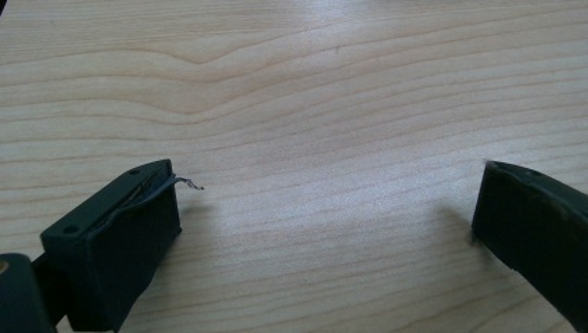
<question>Which one is less deep in the scene, the spot at <175, 272> or the spot at <376, 75>?
A) the spot at <376, 75> B) the spot at <175, 272></question>
<answer>B) the spot at <175, 272></answer>
<question>Would the spot at <233, 297> be more than 8 cm from the camera in this shot?
A) Yes B) No</question>
<answer>A) Yes</answer>
<question>Under 10 cm from the camera, the spot at <488, 53>?
A) No B) Yes</question>
<answer>A) No</answer>
<question>What's the distance between the spot at <459, 96> and the spot at <488, 53>?
A) 3.6 cm B) 15.8 cm C) 33.3 cm D) 7.5 cm</question>
<answer>A) 3.6 cm</answer>
<question>What is the distance between the spot at <104, 167> and the spot at <233, 297>, measured point to point?
A) 38.3 cm B) 8.6 cm C) 4.1 cm D) 18.2 cm</question>
<answer>B) 8.6 cm</answer>
